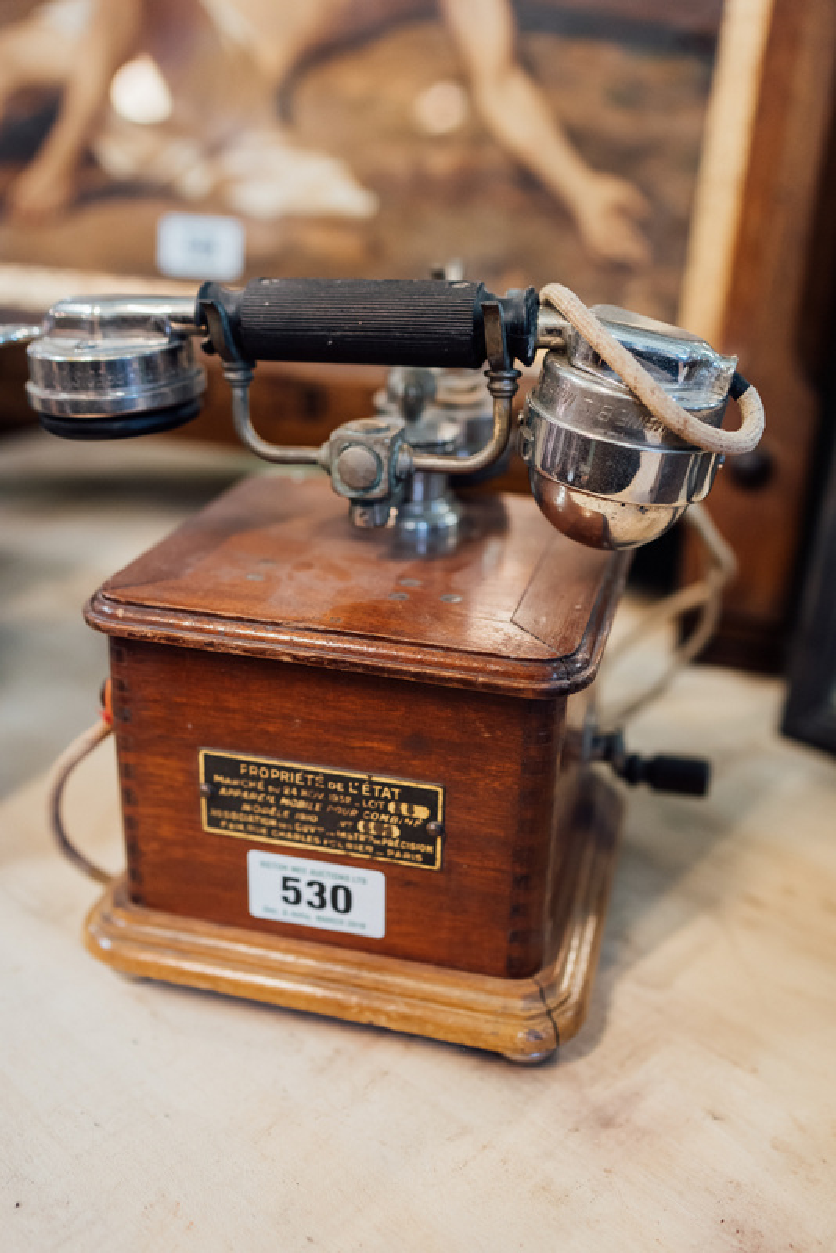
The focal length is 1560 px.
Give me the range from the camera to the black handset grip near (363, 320).
1: 0.15 m
2: 0.28 m
3: 0.51 m

3

What's the z-distance of the wooden base moulding near (390, 979) from the camera?
1: 0.53 m
2: 0.16 m
3: 0.29 m

1

distance camera the wooden top lid near (373, 592)
1: 0.97 m
2: 0.51 m
3: 0.14 m
4: 0.27 m

2

How far is it from the black handset grip near (363, 320) over to the engraved brass label near (321, 808)?
1: 0.04 m
2: 0.08 m
3: 0.16 m

3

i need the depth for the engraved brass label near (321, 808)
1: 0.51 m
2: 1.01 m

1

Checking: how far is the point at (342, 589) from my camera right now?
1: 1.12 m
2: 0.52 m
3: 2.43 m

2

